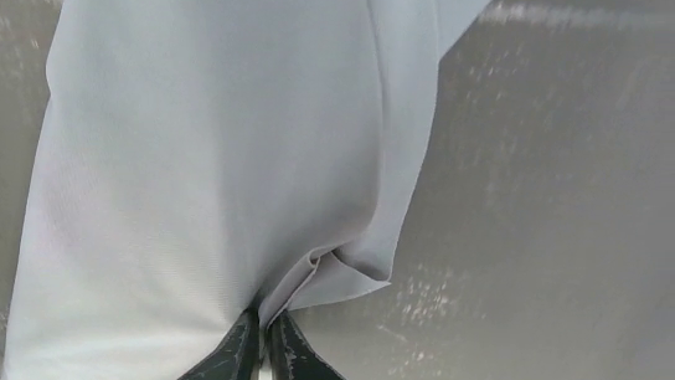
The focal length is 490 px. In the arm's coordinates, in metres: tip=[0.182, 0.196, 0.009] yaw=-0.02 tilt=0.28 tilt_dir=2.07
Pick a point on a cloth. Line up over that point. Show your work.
Cloth: pixel (237, 122)
Going straight down, the gripper lands at: (265, 319)
Error right in the picture ~ -0.005 m
Error up in the picture ~ 0.064 m
Picture right, in the arm's axes = (cos(yaw), sin(yaw)) = (cos(-0.02), sin(-0.02)) = (1.000, -0.020)
Picture up, in the arm's axes = (-sin(yaw), cos(yaw)) = (0.020, 1.000)
Move = error right * picture right + error up * picture up = -0.005 * (1.000, -0.020) + 0.064 * (0.020, 1.000) = (-0.004, 0.064) m
Goal = tip + move = (0.182, 0.196) + (-0.004, 0.064) = (0.178, 0.260) m
Length of the move = sqrt((-0.004)**2 + 0.064**2) = 0.064 m
Lined up already (within 0.02 m)? 0.064 >= 0.02, so no
